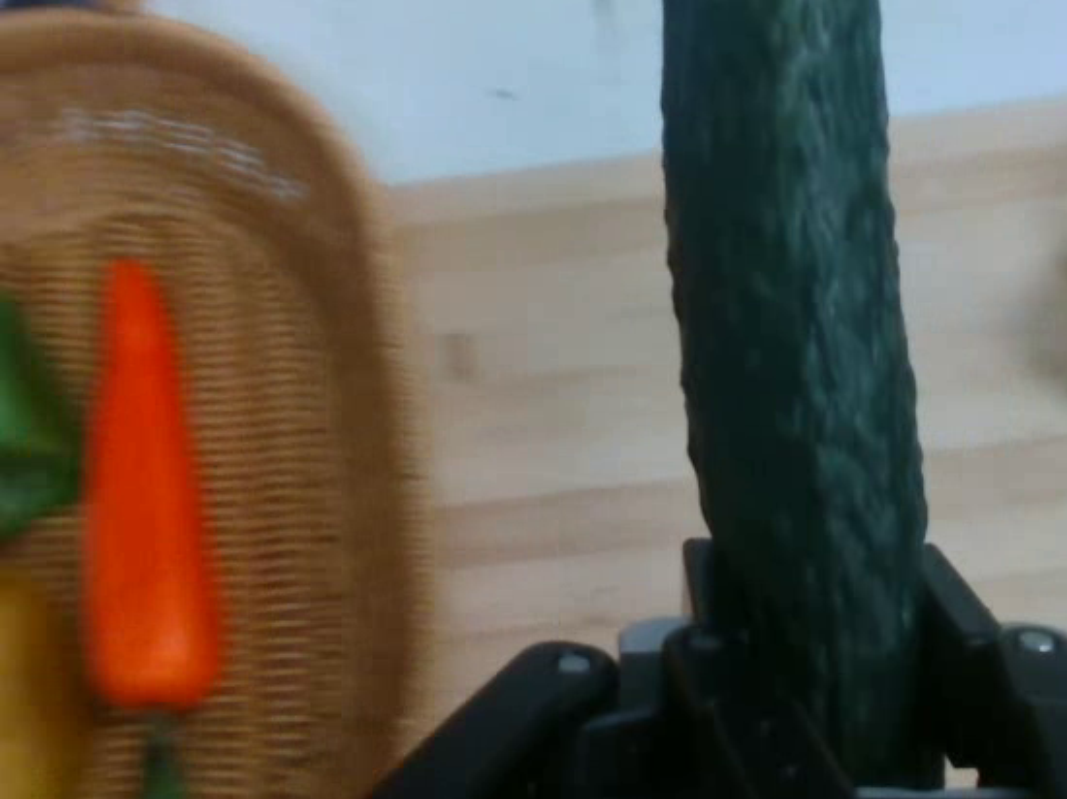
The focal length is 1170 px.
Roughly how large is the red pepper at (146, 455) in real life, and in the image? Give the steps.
Actual size ≈ 16.7 cm
Opposite edges: (139, 263), (156, 707)
Size in pixels = sqrt((156 - 139)^2 + (707 - 263)^2) = 444 px
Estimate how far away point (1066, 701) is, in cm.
11.8
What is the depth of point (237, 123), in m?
0.43
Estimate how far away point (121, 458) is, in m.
0.41
